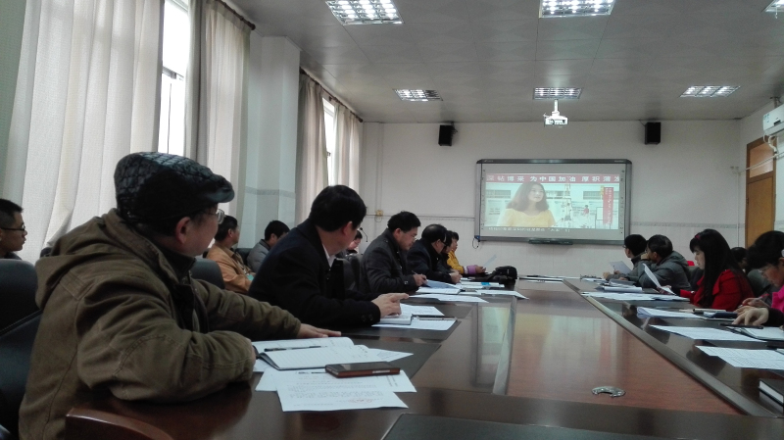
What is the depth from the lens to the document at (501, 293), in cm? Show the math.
Opposite edges: (475, 291), (525, 296)
Actual size across the line of sight ~ 29.9 cm
Size in the image = sqrt((525 - 475)**2 + (296 - 291)**2) = 50 px
Focal length ~ 560 px
Depth = focal length * actual size / size in the image = 560 * 29.9 / 50 = 334.9 cm
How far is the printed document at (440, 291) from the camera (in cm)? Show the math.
Opposite edges: (417, 290), (459, 291)
Actual size across the line of sight ~ 25.1 cm
Size in the image = sqrt((459 - 417)**2 + (291 - 290)**2) = 42 px
Depth = focal length * actual size / size in the image = 560 * 25.1 / 42 = 334.7 cm
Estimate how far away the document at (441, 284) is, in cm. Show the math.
Opposite edges: (425, 283), (458, 287)
Actual size across the line of sight ~ 21.3 cm
Size in the image = sqrt((458 - 425)**2 + (287 - 283)**2) = 33 px
Depth = focal length * actual size / size in the image = 560 * 21.3 / 33 = 361.5 cm
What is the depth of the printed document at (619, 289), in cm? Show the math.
Opposite edges: (596, 288), (642, 289)
Actual size across the line of sight ~ 31.0 cm
Size in the image = sqrt((642 - 596)**2 + (289 - 288)**2) = 46 px
Depth = focal length * actual size / size in the image = 560 * 31.0 / 46 = 377.4 cm
